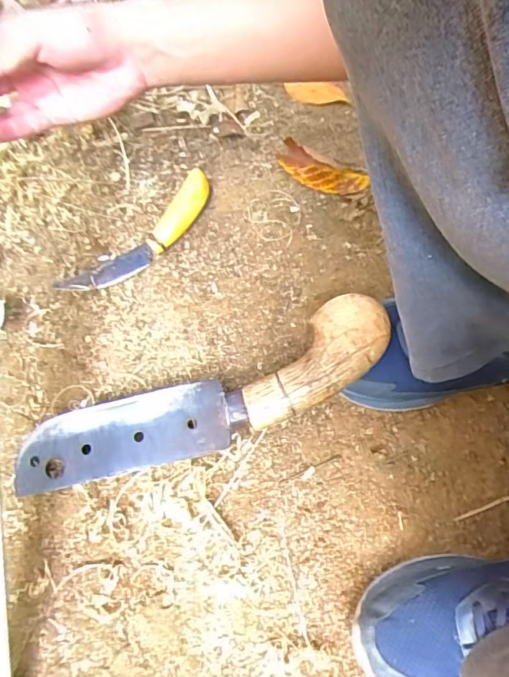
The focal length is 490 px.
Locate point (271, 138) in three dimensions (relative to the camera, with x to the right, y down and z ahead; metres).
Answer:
(0.022, -0.270, 0.654)

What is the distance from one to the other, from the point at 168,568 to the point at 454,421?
31.3 centimetres

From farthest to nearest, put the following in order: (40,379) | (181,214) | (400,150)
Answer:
1. (181,214)
2. (40,379)
3. (400,150)

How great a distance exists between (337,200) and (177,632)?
48.9 cm

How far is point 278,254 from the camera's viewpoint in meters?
0.576

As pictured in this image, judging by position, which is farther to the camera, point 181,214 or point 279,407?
point 181,214

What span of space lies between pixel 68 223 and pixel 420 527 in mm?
512

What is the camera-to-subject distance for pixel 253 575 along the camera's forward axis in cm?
43.5

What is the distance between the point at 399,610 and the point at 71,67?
0.484 m

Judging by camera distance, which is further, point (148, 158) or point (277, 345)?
point (148, 158)

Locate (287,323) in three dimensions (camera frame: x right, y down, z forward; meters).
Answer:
(0.036, -0.016, 0.537)

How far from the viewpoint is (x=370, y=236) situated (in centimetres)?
58.4

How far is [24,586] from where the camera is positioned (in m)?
0.442

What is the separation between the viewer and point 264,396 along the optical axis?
0.441m

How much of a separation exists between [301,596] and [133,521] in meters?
0.167

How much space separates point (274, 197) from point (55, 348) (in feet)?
1.023

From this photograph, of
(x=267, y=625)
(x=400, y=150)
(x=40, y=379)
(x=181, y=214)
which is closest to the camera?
(x=400, y=150)

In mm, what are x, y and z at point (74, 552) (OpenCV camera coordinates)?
(-168, 199, 457)

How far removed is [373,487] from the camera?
1.538 ft

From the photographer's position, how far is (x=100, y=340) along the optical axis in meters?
0.535

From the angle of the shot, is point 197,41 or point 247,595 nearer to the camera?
point 197,41

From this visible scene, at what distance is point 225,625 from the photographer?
42.4 centimetres

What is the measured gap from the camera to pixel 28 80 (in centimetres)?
37.5
